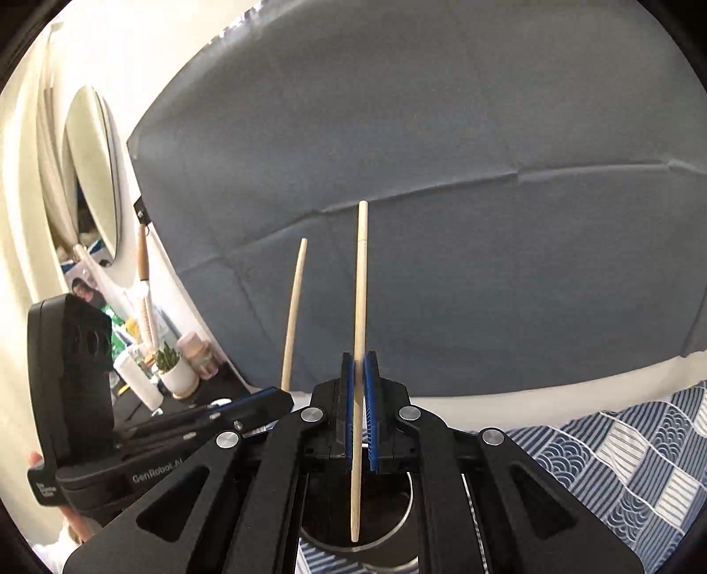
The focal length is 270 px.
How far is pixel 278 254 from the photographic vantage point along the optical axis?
0.346 meters

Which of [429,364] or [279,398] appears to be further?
[429,364]

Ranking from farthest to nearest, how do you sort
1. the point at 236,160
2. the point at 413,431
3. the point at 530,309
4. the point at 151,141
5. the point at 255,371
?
the point at 255,371 → the point at 151,141 → the point at 236,160 → the point at 530,309 → the point at 413,431

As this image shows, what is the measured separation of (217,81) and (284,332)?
394 millimetres

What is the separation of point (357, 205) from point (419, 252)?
0.081 metres

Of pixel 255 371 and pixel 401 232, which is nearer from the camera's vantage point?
pixel 401 232

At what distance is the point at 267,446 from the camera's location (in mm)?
63

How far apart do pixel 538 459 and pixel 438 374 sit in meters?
0.197

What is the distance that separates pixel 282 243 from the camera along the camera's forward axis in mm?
334

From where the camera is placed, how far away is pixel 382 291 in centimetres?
32.2

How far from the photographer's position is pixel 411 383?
0.395 meters

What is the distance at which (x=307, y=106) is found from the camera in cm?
23.3

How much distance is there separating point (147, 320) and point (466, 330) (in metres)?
0.548

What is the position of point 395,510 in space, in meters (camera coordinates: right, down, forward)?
(0.031, 0.157, 0.149)

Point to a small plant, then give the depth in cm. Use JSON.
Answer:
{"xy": [170, 367], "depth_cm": 48.2}

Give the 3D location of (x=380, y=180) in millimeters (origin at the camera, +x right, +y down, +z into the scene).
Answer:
(27, -113, 252)

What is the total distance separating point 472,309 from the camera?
0.957ft

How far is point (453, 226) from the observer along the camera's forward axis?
251 mm
